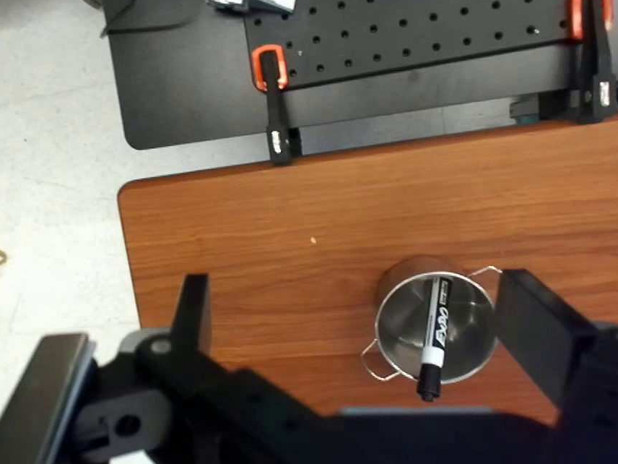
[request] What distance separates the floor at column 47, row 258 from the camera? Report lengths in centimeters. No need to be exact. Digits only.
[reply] 141
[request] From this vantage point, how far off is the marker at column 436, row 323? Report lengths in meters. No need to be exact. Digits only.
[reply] 0.47
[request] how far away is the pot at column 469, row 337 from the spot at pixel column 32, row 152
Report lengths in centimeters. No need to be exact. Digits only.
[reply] 128
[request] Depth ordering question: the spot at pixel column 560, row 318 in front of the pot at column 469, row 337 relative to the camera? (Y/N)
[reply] Y
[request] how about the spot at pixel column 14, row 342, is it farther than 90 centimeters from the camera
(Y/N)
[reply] Y
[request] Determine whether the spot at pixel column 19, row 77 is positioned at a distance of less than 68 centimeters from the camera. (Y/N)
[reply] N
